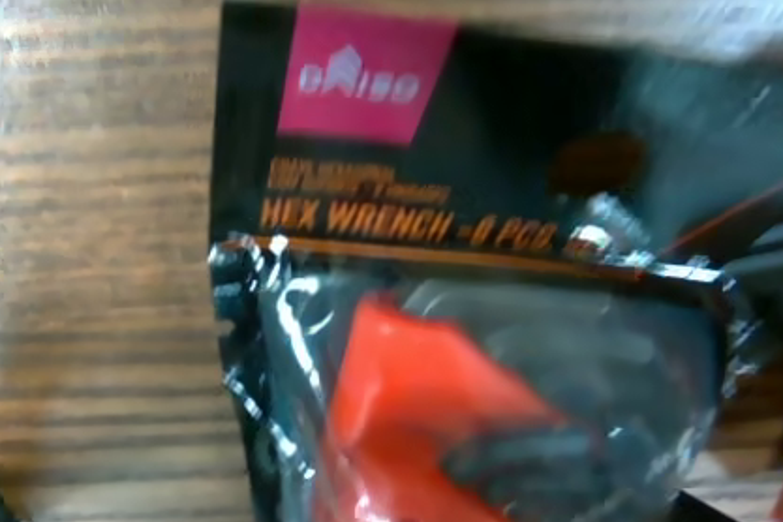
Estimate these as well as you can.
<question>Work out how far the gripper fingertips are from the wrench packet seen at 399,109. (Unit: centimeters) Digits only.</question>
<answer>6.1</answer>
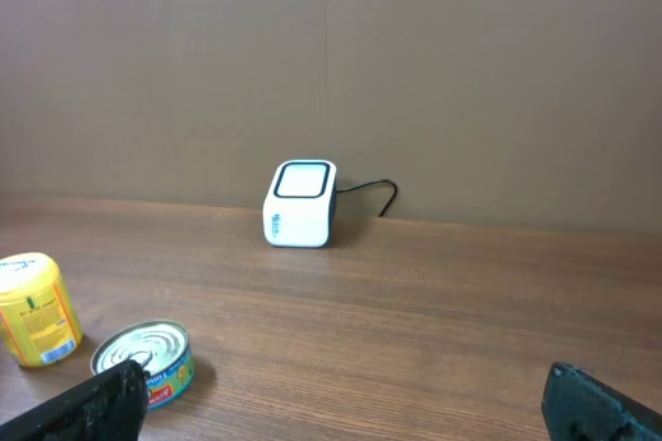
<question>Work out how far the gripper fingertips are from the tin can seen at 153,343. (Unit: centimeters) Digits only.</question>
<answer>29.9</answer>
